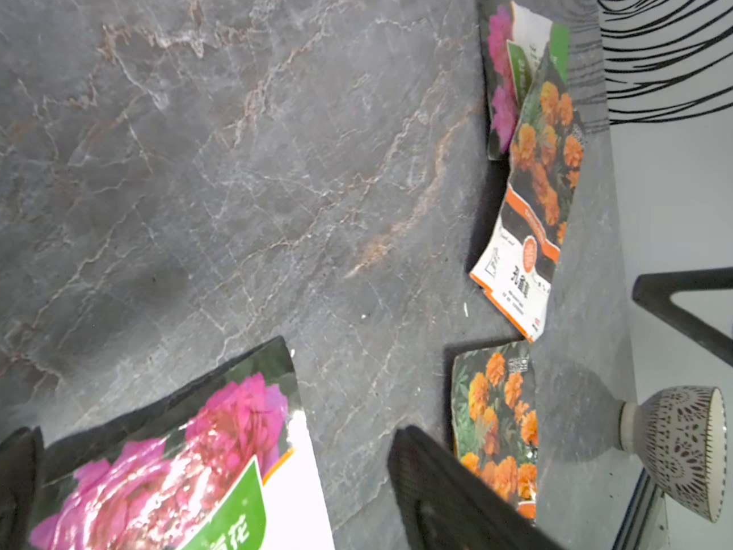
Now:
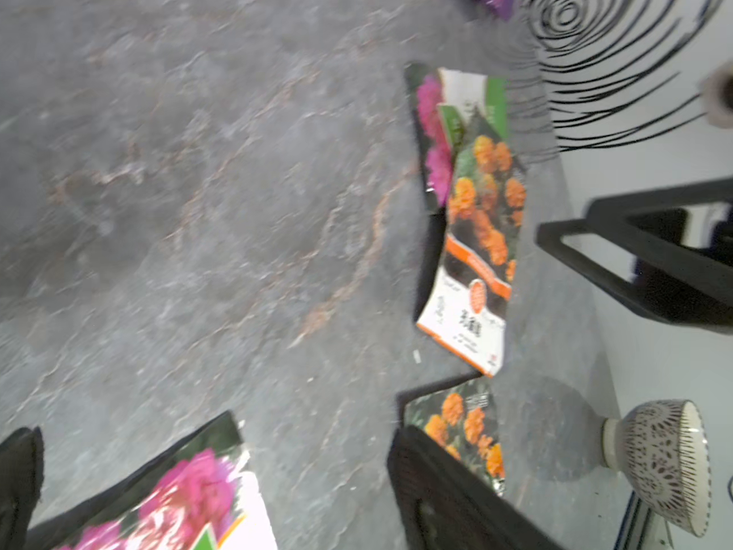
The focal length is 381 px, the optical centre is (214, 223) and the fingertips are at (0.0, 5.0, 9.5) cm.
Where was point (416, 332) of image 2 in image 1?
[467, 283]
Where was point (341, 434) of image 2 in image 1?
[389, 380]
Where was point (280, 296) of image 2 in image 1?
[340, 219]
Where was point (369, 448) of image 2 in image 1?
[414, 398]
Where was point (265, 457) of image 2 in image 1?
[314, 392]
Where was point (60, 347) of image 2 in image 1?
[104, 231]
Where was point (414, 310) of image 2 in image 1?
[467, 260]
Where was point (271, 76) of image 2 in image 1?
out of view
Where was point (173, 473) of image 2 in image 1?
[222, 394]
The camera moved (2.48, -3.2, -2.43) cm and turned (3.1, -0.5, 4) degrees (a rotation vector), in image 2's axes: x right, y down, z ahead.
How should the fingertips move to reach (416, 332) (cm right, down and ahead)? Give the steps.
Same point in image 1: (467, 283)
Lens distortion: small
Without the rotation = (467, 283) rotated by (-3.1, 0.5, -4) degrees = (478, 286)
Parallax in x = 478 - 416 = 62 px
Pixels from centre = 478 - 214 = 264 px
Depth = (focal length * move right - pixels from centre * move ahead) / parallax = (381 * 2.48 - 264 * (-2.43)) / 62 = (944.88 - (-641.52)) / 62 = 1586.4 / 62 = 25.6 cm
Right of the camera ~ 13.6 cm
Down from the camera ~ 6.9 cm
Offset = (right, down, depth) - fingertips = (13.6, 6.9, 25.6) - (0.0, 5.0, 9.5) = (13.6, 1.9, 16.1) cm
Between the fingers? no
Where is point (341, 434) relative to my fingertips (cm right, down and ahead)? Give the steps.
Same point in image 1: (389, 380)
Lens distortion: small
Without the rotation = (389, 380) rotated by (-3.1, 0.5, -4) degrees = (409, 392)
Parallax in x = 409 - 341 = 68 px
Pixels from centre = 409 - 214 = 195 px
Depth = (focal length * move right - pixels from centre * move ahead) / parallax = (381 * 2.48 - 195 * (-2.43)) / 68 = (944.88 - (-473.85)) / 68 = 1418.73 / 68 = 20.9 cm
Right of the camera ~ 7.0 cm
Down from the camera ~ 10.8 cm
Offset = (right, down, depth) - fingertips = (7.0, 10.8, 20.9) - (0.0, 5.0, 9.5) = (7.0, 5.8, 11.4) cm
Between the fingers? no
